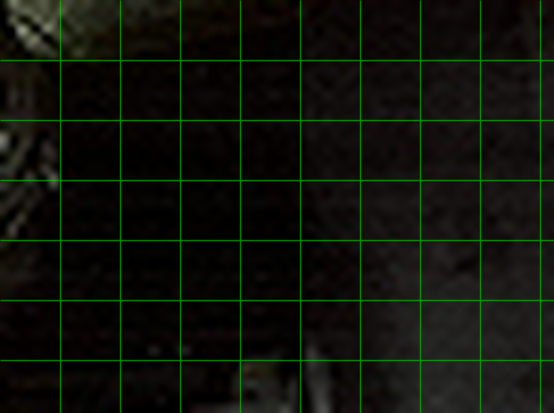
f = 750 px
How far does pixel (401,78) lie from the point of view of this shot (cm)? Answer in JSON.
{"value_cm": 40.4}

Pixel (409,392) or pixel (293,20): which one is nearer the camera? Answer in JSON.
{"value": "pixel (409,392)"}

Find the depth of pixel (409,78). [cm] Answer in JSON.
{"value_cm": 40.3}

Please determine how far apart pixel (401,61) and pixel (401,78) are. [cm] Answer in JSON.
{"value_cm": 0.9}

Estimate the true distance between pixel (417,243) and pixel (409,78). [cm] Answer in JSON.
{"value_cm": 8.7}

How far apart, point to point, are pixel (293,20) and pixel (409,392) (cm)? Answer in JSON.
{"value_cm": 21.1}

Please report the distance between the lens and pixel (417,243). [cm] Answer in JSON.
{"value_cm": 38.3}

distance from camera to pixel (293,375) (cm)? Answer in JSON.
{"value_cm": 33.0}

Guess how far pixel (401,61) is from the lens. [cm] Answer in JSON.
{"value_cm": 40.6}

